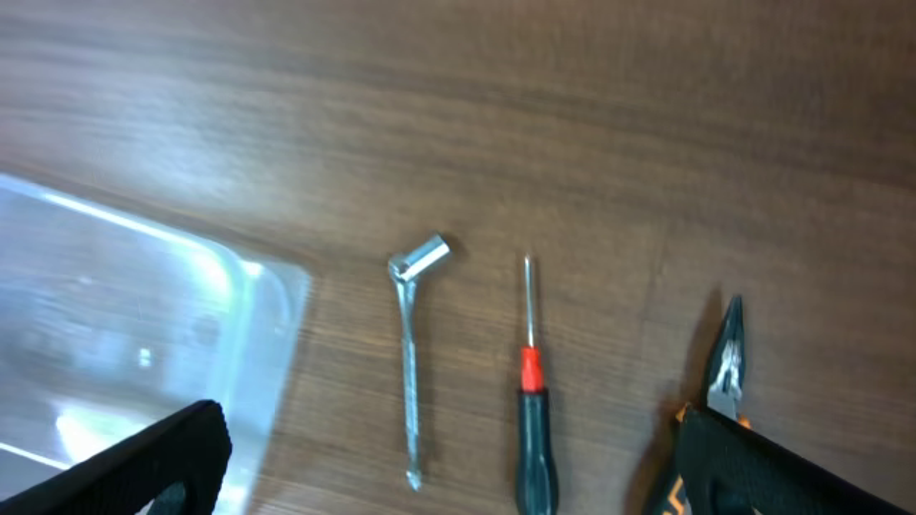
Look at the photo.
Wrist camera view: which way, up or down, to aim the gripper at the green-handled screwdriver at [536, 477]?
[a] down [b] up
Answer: a
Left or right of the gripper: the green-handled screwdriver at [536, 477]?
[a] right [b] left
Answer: a
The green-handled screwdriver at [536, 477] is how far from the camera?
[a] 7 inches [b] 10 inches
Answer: b
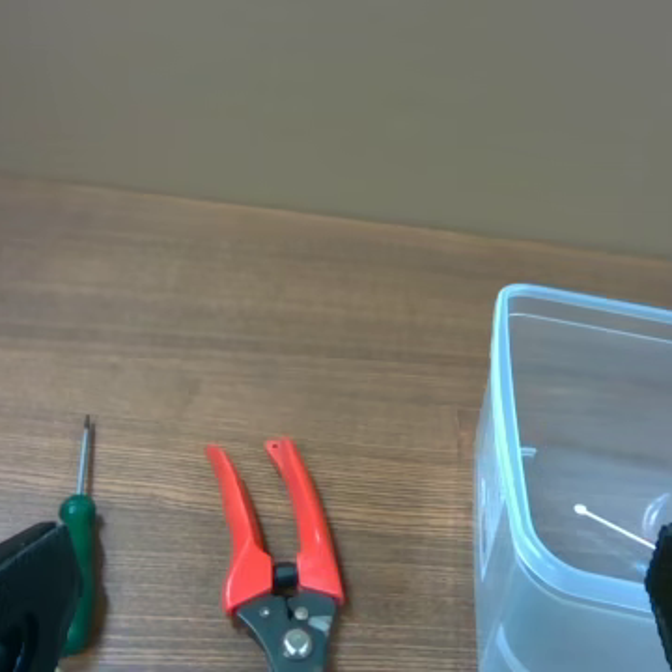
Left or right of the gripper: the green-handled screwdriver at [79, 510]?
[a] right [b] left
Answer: b
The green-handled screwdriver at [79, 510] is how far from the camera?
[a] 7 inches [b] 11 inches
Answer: b
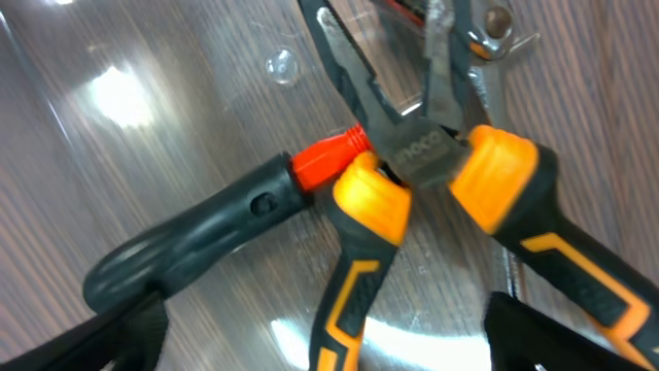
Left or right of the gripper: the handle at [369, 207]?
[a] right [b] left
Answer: a
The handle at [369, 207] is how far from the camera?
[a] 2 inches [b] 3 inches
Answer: b
